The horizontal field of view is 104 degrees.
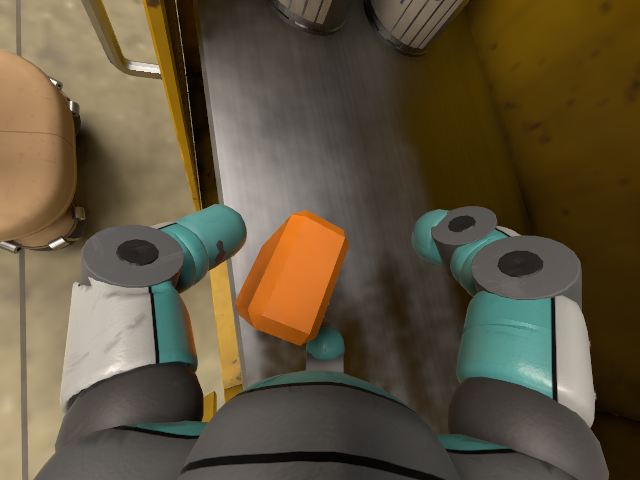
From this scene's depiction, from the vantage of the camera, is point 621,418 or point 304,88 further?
point 621,418

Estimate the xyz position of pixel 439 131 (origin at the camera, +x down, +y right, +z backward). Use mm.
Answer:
(-139, 153, -323)

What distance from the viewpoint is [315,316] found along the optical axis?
112 millimetres

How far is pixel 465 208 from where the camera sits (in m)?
0.094

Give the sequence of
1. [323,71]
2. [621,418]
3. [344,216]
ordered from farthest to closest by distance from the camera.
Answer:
1. [621,418]
2. [323,71]
3. [344,216]

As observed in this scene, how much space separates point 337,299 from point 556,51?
41.0 cm

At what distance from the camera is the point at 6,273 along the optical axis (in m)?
0.730

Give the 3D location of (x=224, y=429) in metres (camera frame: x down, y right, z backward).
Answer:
(0.021, -0.011, -0.028)

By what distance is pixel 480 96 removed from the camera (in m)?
0.374

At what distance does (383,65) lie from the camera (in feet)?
1.012

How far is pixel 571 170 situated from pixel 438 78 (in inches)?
8.04

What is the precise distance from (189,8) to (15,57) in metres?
0.469

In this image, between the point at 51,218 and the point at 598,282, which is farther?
the point at 51,218

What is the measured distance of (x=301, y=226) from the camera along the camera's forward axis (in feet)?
0.387

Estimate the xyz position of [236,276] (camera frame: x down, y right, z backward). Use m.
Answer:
(0.029, -0.065, -0.197)

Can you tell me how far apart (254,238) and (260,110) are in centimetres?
12.1

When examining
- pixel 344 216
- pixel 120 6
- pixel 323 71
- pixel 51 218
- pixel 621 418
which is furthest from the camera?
pixel 120 6

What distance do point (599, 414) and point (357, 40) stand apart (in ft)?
1.775

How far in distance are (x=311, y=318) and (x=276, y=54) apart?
26.5cm

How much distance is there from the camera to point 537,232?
1.158ft

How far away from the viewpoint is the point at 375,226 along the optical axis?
0.841ft

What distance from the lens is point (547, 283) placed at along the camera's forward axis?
6.0 cm

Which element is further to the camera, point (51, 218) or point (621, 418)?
point (51, 218)
